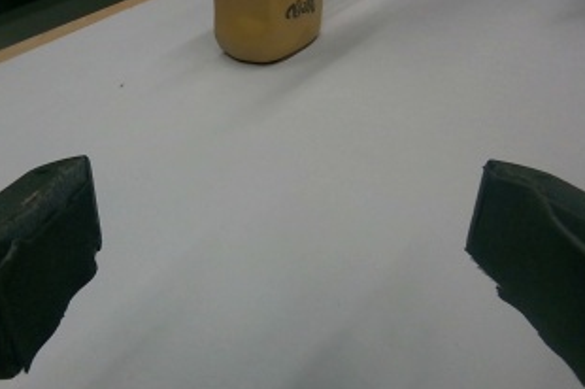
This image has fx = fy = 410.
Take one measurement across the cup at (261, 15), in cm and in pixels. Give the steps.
True span ≈ 7.8 cm
Opposite edges: (216, 15), (321, 15)
Apparent span = 321 - 216 = 105 px
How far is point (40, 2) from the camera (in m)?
1.52
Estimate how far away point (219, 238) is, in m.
0.18
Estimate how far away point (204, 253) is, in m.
0.18
